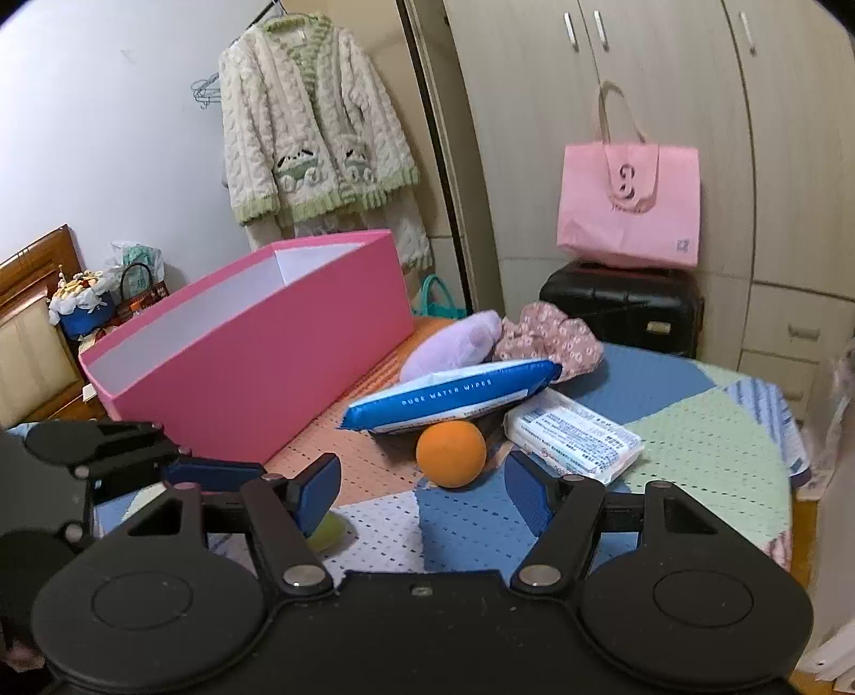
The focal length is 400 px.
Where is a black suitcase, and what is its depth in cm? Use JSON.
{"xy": [620, 310], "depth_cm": 72.0}
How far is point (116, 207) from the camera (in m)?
1.057
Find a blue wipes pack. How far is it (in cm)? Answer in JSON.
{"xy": [455, 401], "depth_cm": 22.2}
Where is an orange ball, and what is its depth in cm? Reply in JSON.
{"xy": [452, 453], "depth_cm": 21.6}
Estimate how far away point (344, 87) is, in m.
0.937
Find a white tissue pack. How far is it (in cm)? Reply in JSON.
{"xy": [572, 433], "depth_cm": 21.2}
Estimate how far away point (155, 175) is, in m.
1.129
